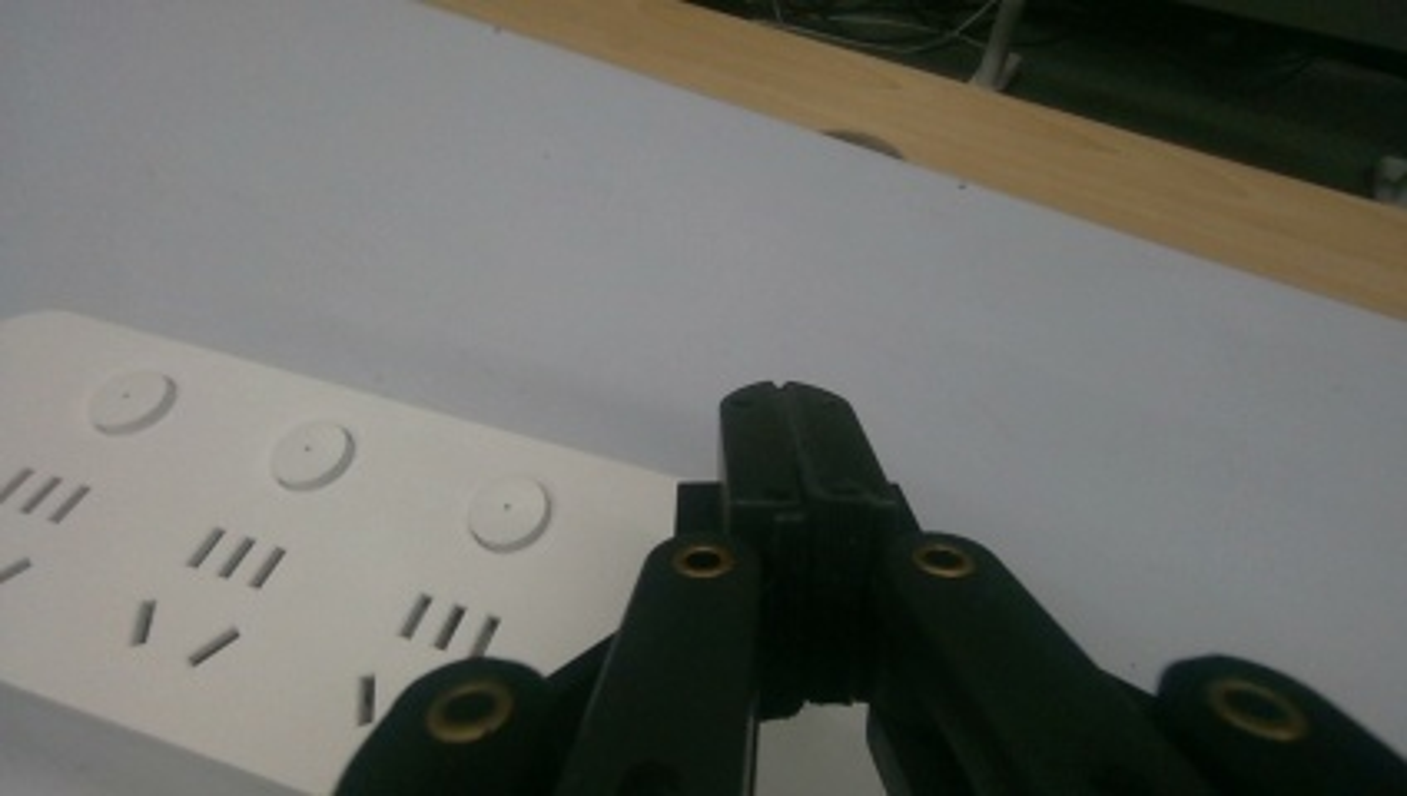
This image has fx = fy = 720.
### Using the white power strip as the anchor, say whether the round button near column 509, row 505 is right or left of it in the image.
right

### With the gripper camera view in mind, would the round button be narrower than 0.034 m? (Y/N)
Y

